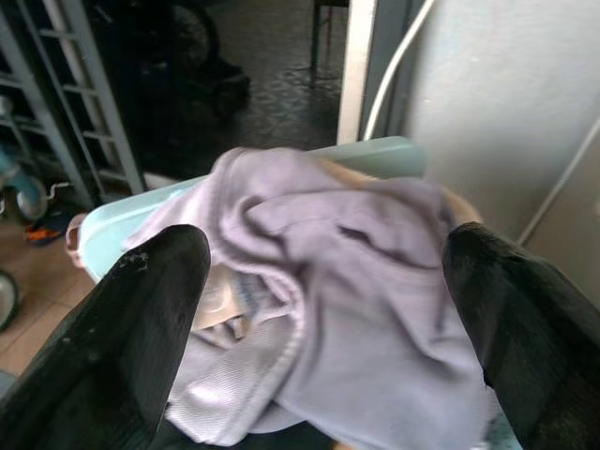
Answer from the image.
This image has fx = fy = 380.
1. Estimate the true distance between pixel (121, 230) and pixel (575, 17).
about 73.2cm
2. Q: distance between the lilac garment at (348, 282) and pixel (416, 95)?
about 63.7cm
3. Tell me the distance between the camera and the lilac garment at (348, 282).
about 22.7cm
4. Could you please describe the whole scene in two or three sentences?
A rumpled heap of fabric, mostly greyish purple, fills a pale green container between two black gripper fingers. Behind it are a dark doorway with a patterned floor, a metal grille on the left and a plain grey surface on the right. Parts of wheels can be seen at the left edge.
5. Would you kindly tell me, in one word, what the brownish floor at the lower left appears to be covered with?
Tiles
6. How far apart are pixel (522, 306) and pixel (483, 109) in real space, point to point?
about 77.3cm
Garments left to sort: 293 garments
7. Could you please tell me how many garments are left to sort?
There are 293 garments left to sort.
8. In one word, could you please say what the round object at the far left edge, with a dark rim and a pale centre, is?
Wheel
